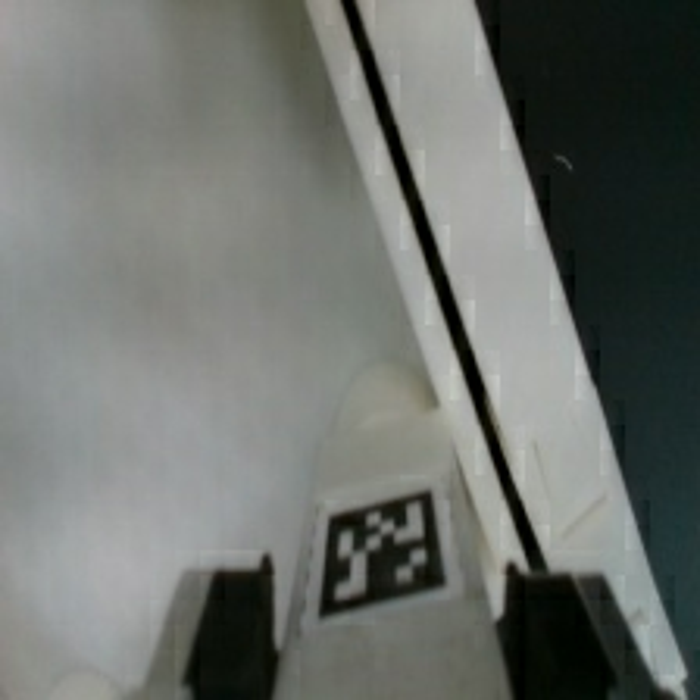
The distance between the lens and the surface at 126,429 is 6 in.
The distance between the lens and the surface at 623,151 is 5 in.
The distance between the lens and the surface at 95,410 is 6 in.
The distance between the lens and the surface at 532,264 is 4 in.
The distance between the lens and the surface at 564,126 is 5 in.
The distance between the lens and the surface at 64,654 is 6 in.
